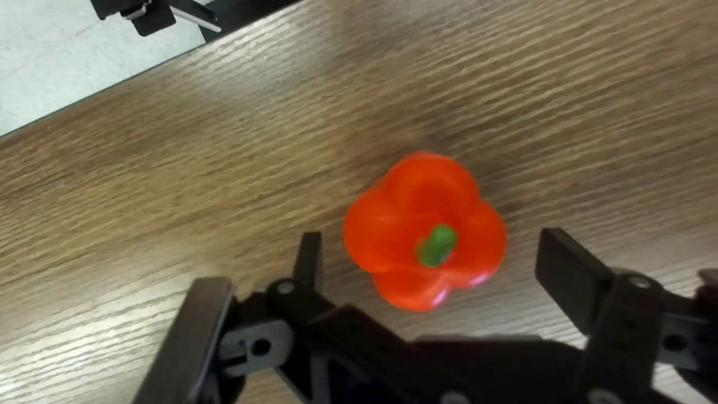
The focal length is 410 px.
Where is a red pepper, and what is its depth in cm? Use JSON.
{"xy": [424, 233], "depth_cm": 13.6}
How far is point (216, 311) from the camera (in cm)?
10.2
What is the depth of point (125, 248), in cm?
18.6
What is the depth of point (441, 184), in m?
0.14
